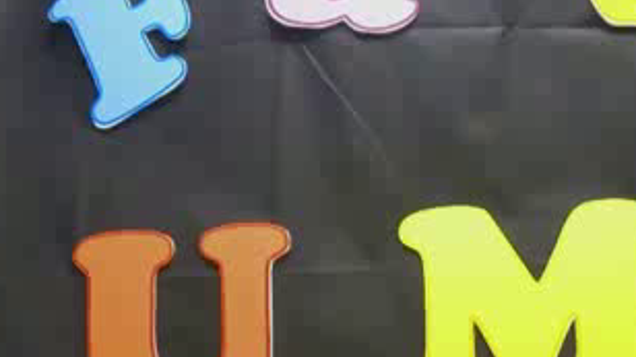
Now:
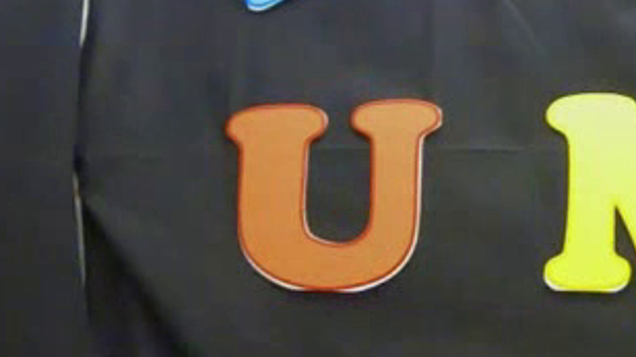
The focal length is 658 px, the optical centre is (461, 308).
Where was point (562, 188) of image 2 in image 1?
[418, 307]
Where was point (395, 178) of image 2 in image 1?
[246, 306]
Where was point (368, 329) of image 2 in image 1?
out of view
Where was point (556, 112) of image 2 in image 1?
[408, 228]
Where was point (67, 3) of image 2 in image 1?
out of view
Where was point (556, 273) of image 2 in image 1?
out of view
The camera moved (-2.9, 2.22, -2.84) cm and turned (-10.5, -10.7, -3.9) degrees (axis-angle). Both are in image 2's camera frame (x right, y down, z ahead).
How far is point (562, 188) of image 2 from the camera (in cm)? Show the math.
In image 1: (418, 307)
Lens distortion: too large to triangulate
Estimated depth ~ 81.7 cm
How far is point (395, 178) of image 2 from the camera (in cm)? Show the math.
In image 1: (246, 306)
Lens distortion: too large to triangulate
Estimated depth ~ 84.7 cm
